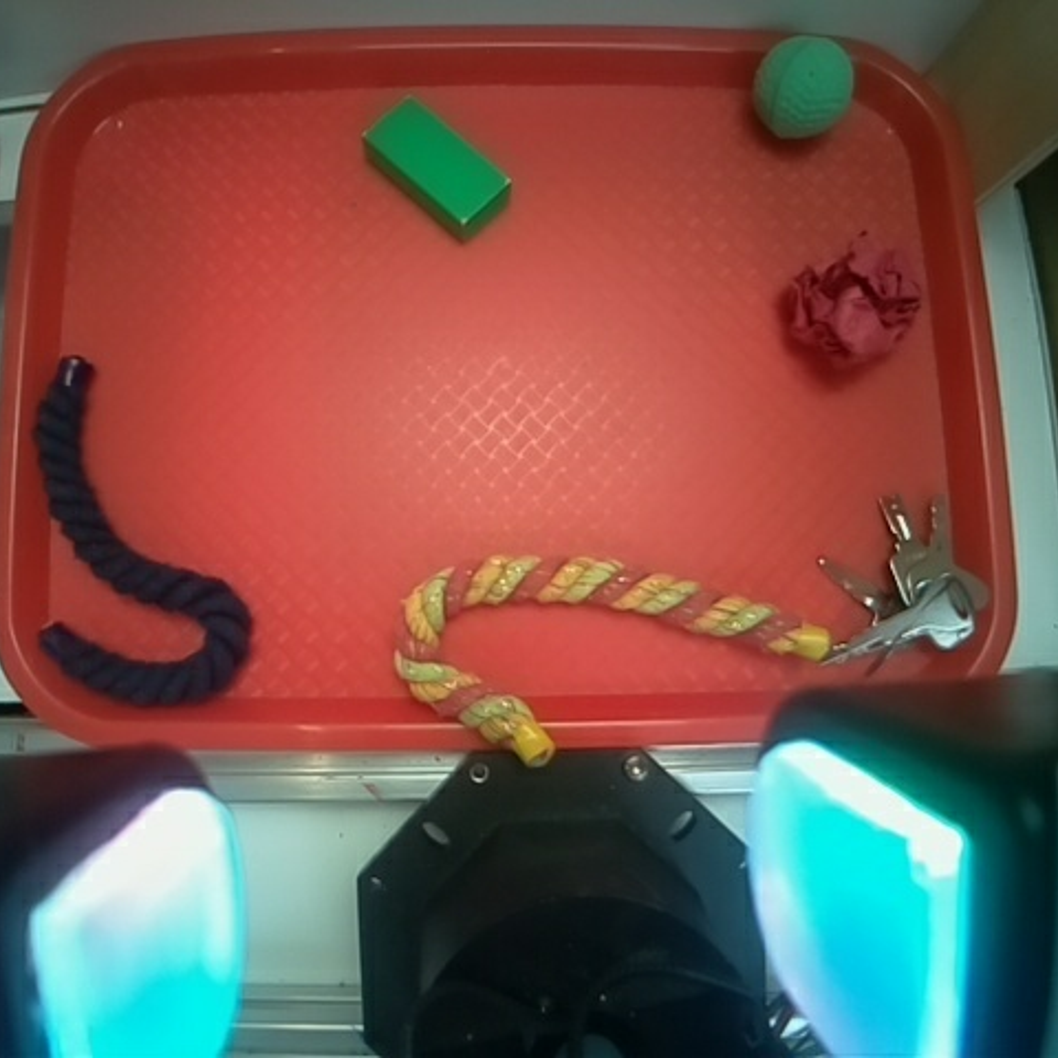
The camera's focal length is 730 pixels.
Quick check: width of the red scrunchie at (849, 305)?
Answer: 0.057 m
narrower than 0.01 m, the green block at (437, 166)?
Answer: nope
What's the depth to the green block at (437, 166)?
Answer: 0.300 m
If I drew a straight line from the silver keys at (904, 594) to the tray at (490, 397), how long would it be?
Answer: 0.188 m
